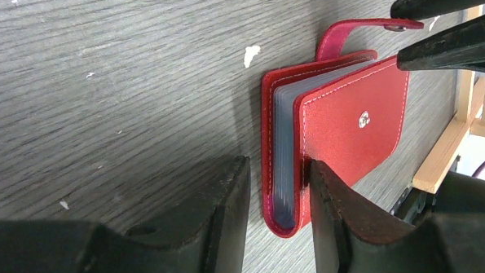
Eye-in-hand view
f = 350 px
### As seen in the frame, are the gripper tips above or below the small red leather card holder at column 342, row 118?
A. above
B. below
B

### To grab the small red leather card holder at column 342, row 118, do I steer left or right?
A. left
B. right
B

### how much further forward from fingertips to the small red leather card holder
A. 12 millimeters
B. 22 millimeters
B

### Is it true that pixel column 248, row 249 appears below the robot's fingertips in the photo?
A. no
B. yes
B

